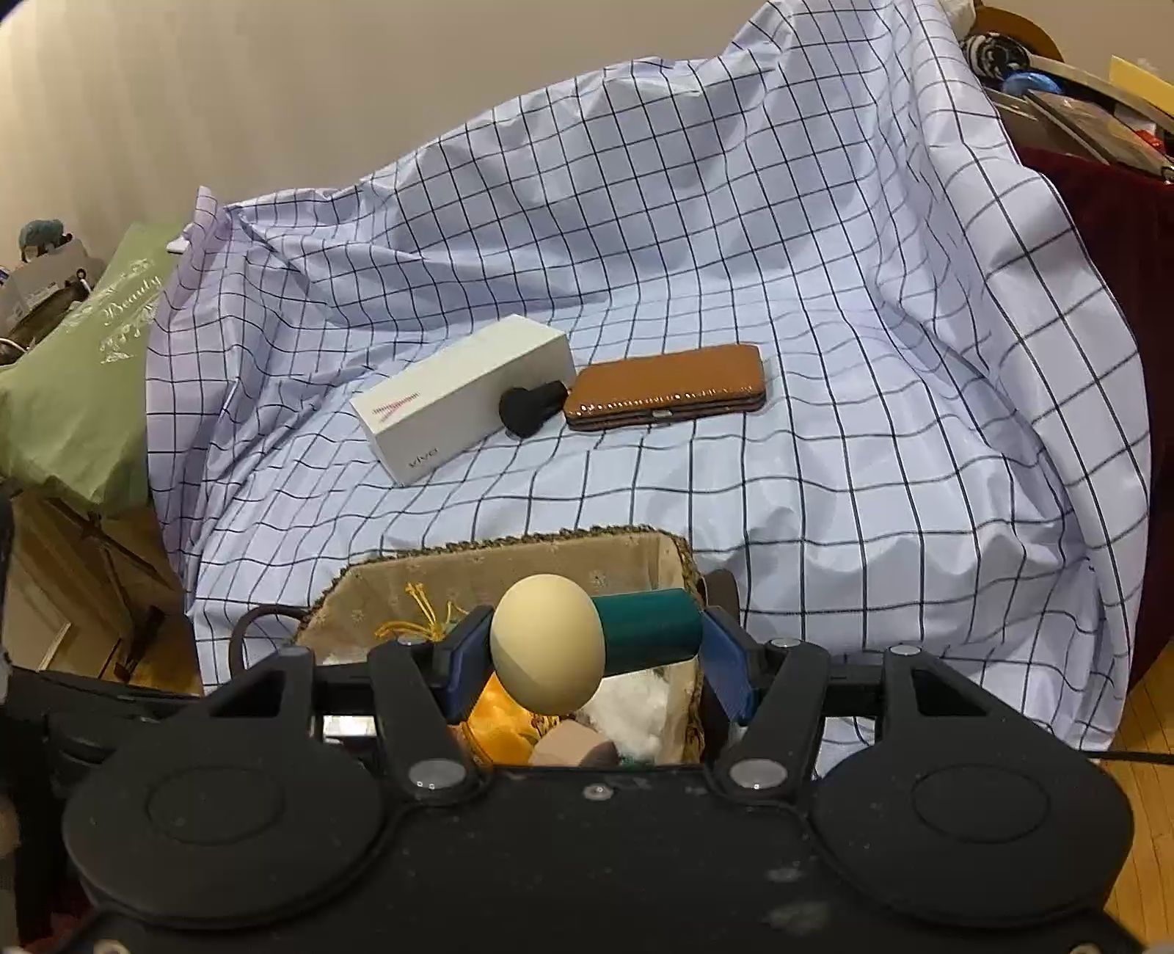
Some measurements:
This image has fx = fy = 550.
**Question:** Between the ball at (548, 647) and the white box at (430, 412), which one is actually smaller? Answer in JSON.
**Answer:** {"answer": "ball"}

**Question:** Tell me whether the ball at (548, 647) has to head closer to the camera or farther from the camera to reach the white box at (430, 412). Answer in JSON.
**Answer:** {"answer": "farther"}

**Question:** On screen, relative to the white box at (430, 412), is the ball at (548, 647) up or down? Answer in JSON.
**Answer:** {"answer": "down"}

